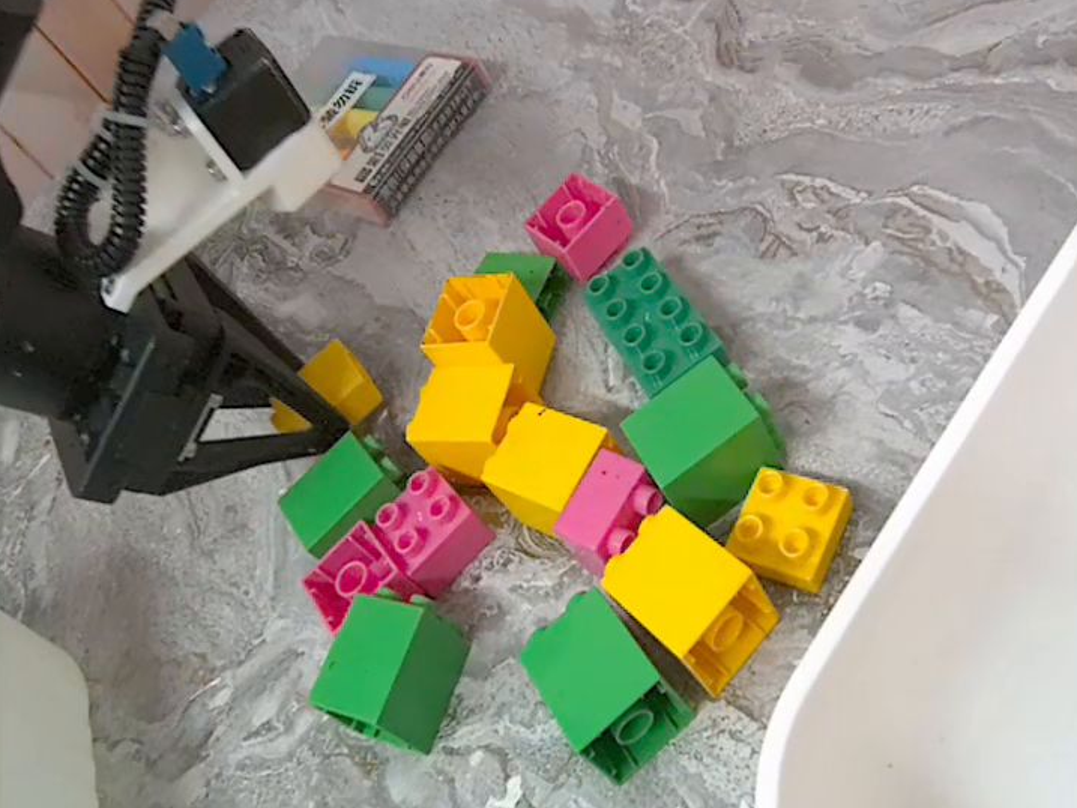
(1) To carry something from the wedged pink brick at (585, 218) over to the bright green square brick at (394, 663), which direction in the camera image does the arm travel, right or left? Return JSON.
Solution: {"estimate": "left"}
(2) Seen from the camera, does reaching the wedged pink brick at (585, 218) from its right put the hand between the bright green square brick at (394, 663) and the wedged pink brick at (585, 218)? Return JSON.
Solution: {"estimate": "no"}
